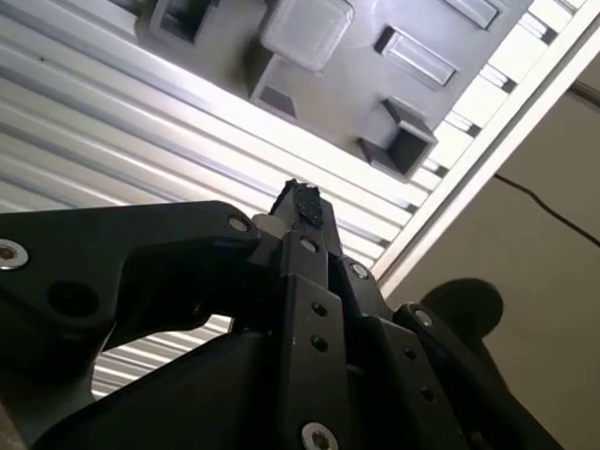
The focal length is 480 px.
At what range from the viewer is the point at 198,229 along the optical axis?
98 mm

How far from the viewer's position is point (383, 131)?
0.354 meters

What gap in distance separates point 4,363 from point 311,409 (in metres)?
0.044

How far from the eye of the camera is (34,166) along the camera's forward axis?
1.134ft

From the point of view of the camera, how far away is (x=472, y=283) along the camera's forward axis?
156.9cm

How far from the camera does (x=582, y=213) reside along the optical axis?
4.859 feet

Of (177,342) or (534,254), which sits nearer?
(177,342)

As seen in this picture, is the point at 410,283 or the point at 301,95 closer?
the point at 301,95

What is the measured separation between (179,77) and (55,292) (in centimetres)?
28.1

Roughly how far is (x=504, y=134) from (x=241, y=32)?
217 mm

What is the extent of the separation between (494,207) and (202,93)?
49.95 inches

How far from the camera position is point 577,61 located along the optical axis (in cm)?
34.5

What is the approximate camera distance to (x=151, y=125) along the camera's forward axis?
33.9 cm

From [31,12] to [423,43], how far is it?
25.2 centimetres

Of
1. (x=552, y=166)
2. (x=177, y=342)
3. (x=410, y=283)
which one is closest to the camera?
(x=177, y=342)

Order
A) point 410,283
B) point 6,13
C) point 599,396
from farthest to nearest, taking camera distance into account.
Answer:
point 599,396 → point 410,283 → point 6,13

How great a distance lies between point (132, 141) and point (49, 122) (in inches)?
2.25

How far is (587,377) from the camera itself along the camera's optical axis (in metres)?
2.008

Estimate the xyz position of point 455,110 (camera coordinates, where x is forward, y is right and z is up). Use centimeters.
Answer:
(35.7, 11.6, 8.5)

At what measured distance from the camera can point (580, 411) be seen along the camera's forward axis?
2162 mm

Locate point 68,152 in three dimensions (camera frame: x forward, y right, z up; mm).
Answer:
(343, -170, 53)

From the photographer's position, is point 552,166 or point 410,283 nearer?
point 552,166

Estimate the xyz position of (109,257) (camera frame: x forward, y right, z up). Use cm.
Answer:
(7.9, -3.2, -0.6)
